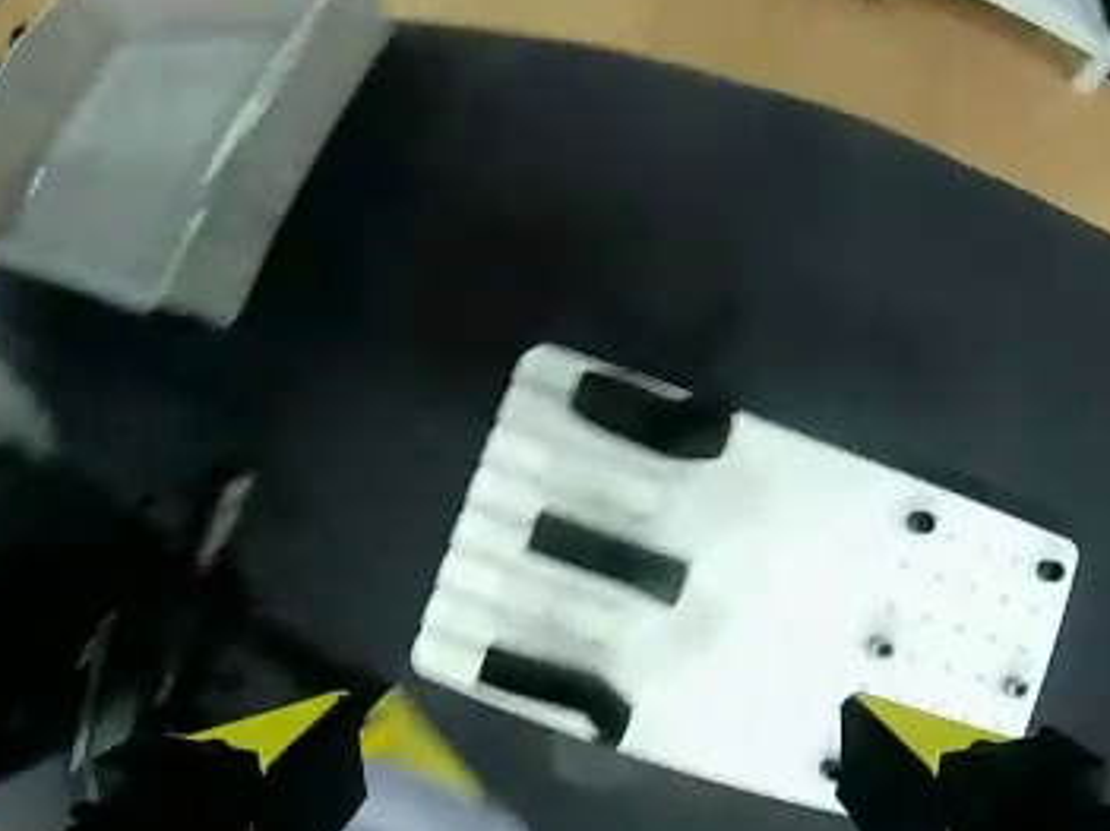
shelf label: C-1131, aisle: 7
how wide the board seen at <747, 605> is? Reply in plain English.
The board seen at <747, 605>: about 16.3 centimetres.

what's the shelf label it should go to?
C-1131

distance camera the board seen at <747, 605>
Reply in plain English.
I'd estimate 28.7 centimetres.

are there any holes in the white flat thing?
yes, there are

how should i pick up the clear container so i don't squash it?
grip it gently by the rim

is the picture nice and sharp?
no, it's pretty blurry and the darker areas lose a lot of detail.

